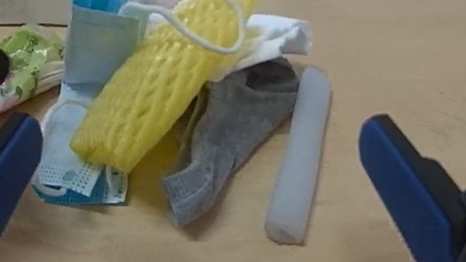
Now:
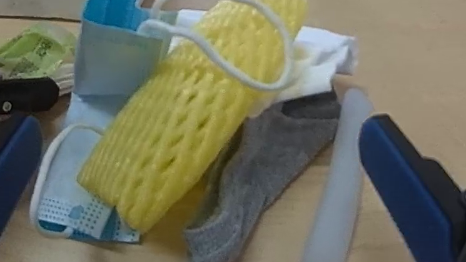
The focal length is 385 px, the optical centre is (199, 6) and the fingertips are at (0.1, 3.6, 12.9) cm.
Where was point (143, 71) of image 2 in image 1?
[124, 53]
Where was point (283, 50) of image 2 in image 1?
[237, 23]
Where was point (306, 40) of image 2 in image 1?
[263, 23]
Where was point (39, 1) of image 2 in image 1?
[29, 8]
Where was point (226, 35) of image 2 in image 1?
[191, 15]
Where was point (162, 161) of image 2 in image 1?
[139, 109]
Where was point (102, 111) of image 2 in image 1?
[90, 95]
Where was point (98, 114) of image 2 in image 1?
[86, 97]
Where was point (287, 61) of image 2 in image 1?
[241, 31]
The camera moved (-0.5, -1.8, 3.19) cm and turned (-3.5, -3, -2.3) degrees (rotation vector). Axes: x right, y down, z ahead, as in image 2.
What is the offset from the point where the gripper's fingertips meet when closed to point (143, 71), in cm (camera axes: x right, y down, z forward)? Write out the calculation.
Match in image 1: (124, 53)
Lens distortion: small
With the camera's turn undone = (124, 53) rotated by (3.5, 3, 2.3) degrees = (144, 26)
Disparity in y = 26 - 71 = -45 px
Pixels from centre = 26 - 6 = 20 px
Depth = (focal length * move down - pixels from centre * move ahead) / disparity = (385 * (-1.8) - 20 * 3.19) / (-45) = (-693 - 63.8) / (-45) = -756.8 / (-45) = 16.8 cm
Right of the camera = (x - centre x) * depth / focal length = (143 - 199) * 16.8 / 385 = -2.4 cm
Down from the camera = (y - centre y) * depth / focal length = (71 - 6) * 16.8 / 385 = 2.8 cm
Offset = (right, down, depth) - fingertips = (-2.4, 2.8, 16.8) - (0.1, 3.6, 12.9) = (-2.5, -0.8, 3.9) cm
Would the fingertips close on that exact spot? no
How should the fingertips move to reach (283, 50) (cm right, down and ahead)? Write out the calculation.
Match in image 1: (237, 23)
Lens distortion: small
With the camera's turn undone = (237, 23) rotated by (3.5, 3, 2.3) degrees = (257, 1)
Disparity in y = 1 - 50 = -49 px
Pixels from centre = 1 - 6 = -5 px
Depth = (focal length * move down - pixels from centre * move ahead) / disparity = (385 * (-1.8) - (-5) * 3.19) / (-49) = (-693 - (-15.95)) / (-49) = -677.05 / (-49) = 13.8 cm
Right of the camera = (x - centre x) * depth / focal length = (283 - 199) * 13.8 / 385 = 3.0 cm
Down from the camera = (y - centre y) * depth / focal length = (50 - 6) * 13.8 / 385 = 1.6 cm
Offset = (right, down, depth) - fingertips = (3.0, 1.6, 13.8) - (0.1, 3.6, 12.9) = (2.9, -2.0, 0.9) cm
Would the fingertips close on that exact spot? maybe
